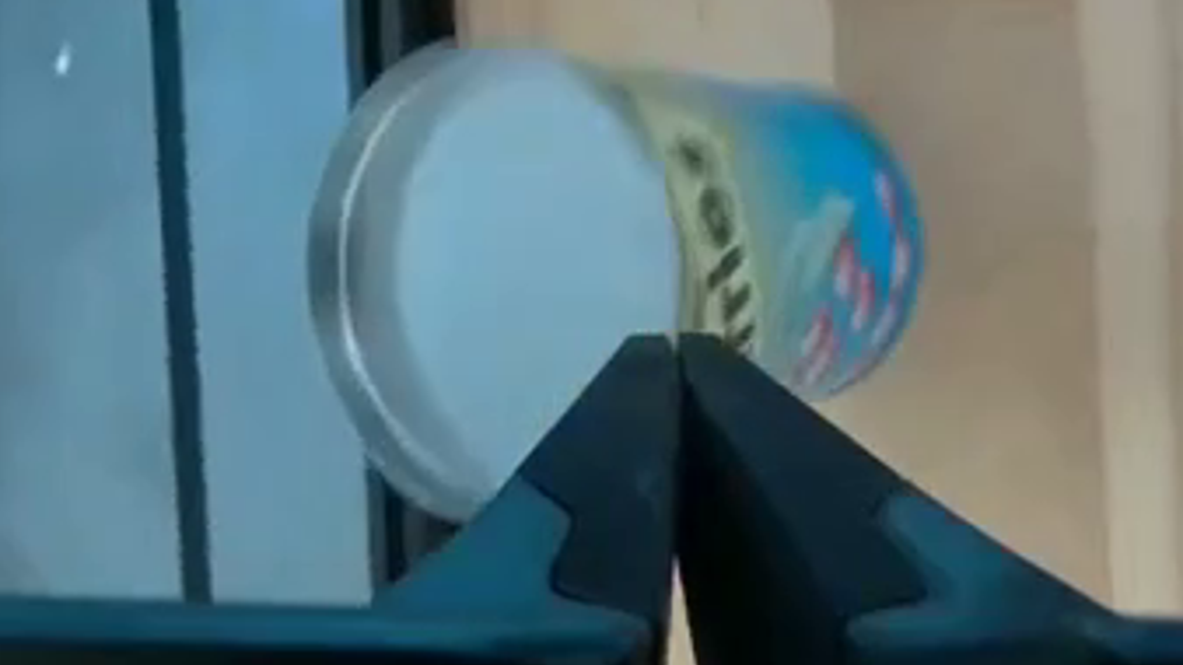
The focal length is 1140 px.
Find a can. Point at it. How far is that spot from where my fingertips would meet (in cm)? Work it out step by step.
Where the fingertips would meet: at (667, 386), depth: about 11.0 cm
Can: at (572, 208), depth: about 15.9 cm
Forward = object depth - fingertip depth = 15.9 - 11.0 = 4.9 cm
Right of the fingertips: about -0.9 cm
Down from the fingertips: about -1.6 cm
Distance = sqrt(forward^2 + right^2 + down^2) = sqrt(4.9^2 + (-0.9)^2 + (-1.6)^2) = 5.2 cm
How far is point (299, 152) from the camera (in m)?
1.539
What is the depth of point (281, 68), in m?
1.557
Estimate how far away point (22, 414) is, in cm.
193.9
